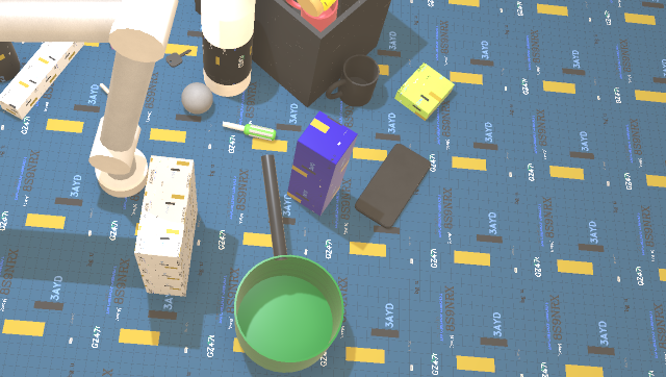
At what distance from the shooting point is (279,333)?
126.0 centimetres

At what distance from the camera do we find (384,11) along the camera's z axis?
140.7 cm

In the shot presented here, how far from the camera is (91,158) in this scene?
3.963ft

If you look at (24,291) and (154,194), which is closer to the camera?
(154,194)

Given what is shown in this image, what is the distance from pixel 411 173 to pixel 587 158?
343 millimetres

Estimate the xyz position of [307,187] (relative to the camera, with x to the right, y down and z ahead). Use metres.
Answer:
(-0.043, -0.001, 1.293)

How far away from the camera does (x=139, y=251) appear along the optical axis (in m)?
1.08

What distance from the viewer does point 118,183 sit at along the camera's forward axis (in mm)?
1295

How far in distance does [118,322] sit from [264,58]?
0.54 meters

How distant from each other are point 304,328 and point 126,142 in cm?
41.6

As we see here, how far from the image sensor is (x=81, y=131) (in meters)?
1.36

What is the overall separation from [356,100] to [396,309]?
39.4 centimetres

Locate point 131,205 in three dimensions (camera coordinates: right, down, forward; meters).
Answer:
(-0.348, 0.030, 1.320)

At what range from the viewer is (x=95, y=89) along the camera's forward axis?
1.40 meters

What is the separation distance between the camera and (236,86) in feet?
4.62
